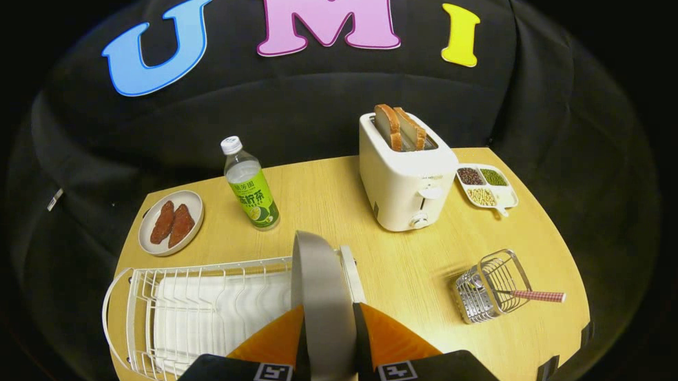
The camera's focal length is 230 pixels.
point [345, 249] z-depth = 0.276 m
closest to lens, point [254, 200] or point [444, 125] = Point [254, 200]
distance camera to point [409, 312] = 0.291 m
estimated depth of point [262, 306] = 0.290 m
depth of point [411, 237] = 0.401 m
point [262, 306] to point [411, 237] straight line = 0.297 m
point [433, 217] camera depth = 0.385 m
